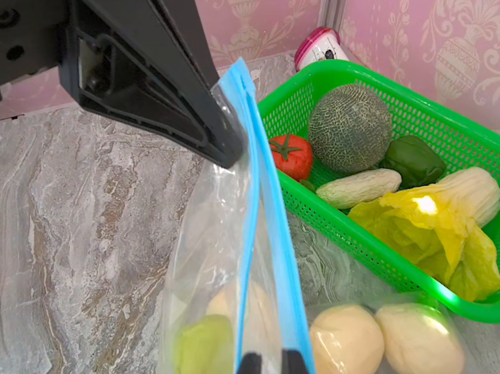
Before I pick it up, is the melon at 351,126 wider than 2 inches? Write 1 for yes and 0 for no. 1
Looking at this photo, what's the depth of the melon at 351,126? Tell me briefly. The scene depth at the melon at 351,126 is 19.4 inches.
